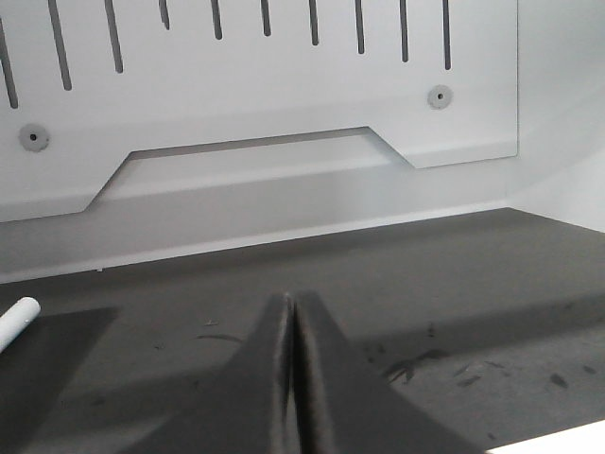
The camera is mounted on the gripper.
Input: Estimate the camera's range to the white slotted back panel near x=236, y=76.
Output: around 0.952 m
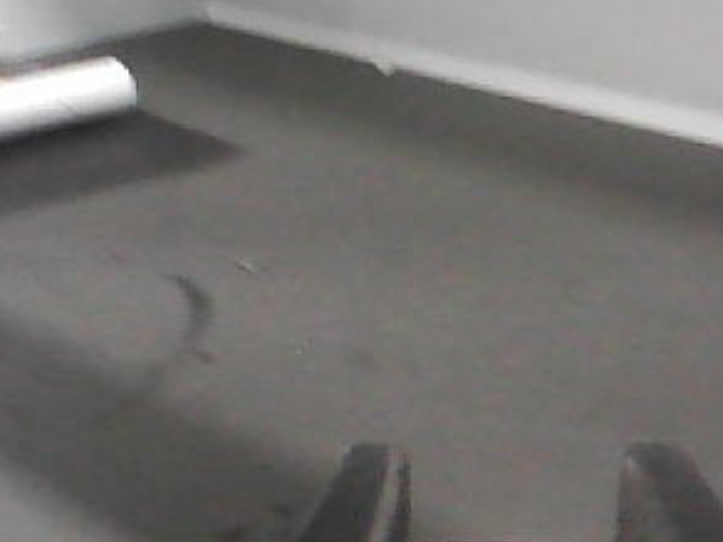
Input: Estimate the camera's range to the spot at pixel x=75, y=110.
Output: around 0.930 m
